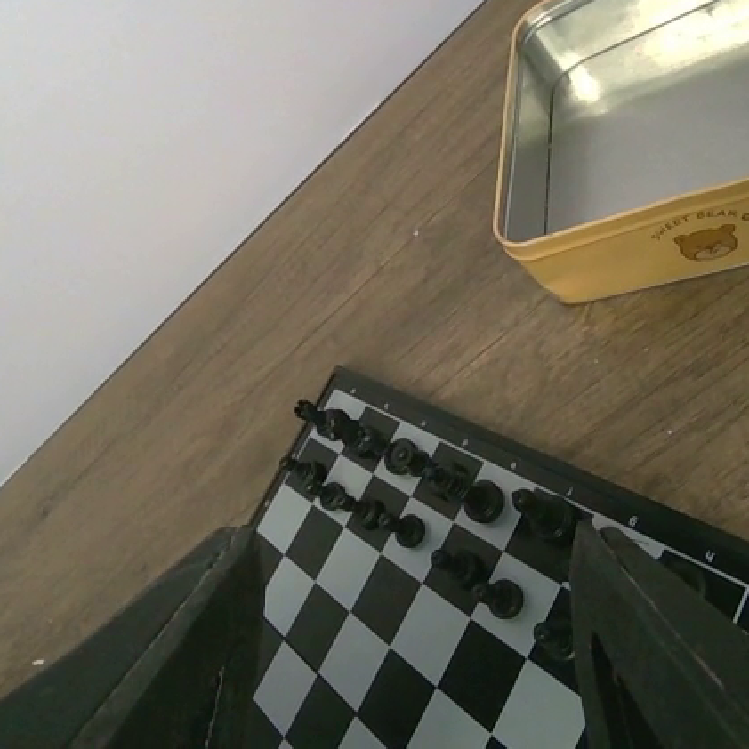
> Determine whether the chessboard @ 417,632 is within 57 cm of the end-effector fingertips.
yes
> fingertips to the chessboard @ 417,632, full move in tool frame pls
0.2 cm right / 18.7 cm down / 15.1 cm forward
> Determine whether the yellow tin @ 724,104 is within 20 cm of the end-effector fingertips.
no
